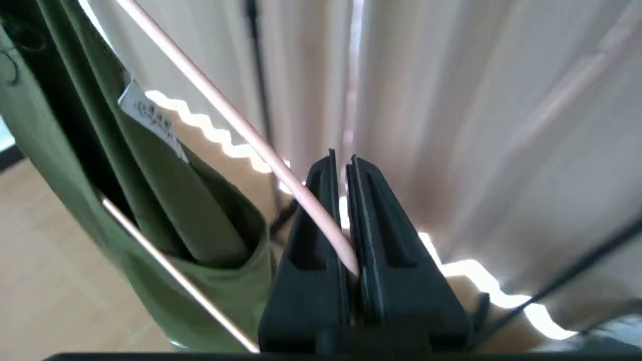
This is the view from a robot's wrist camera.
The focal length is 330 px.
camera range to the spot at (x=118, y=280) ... 44.9 inches
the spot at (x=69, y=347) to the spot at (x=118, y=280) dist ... 9.0 inches
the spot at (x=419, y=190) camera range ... 37.3 inches
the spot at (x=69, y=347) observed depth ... 39.8 inches
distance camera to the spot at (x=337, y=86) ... 33.7 inches
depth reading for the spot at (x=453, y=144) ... 29.9 inches
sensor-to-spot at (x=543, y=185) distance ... 27.2 inches
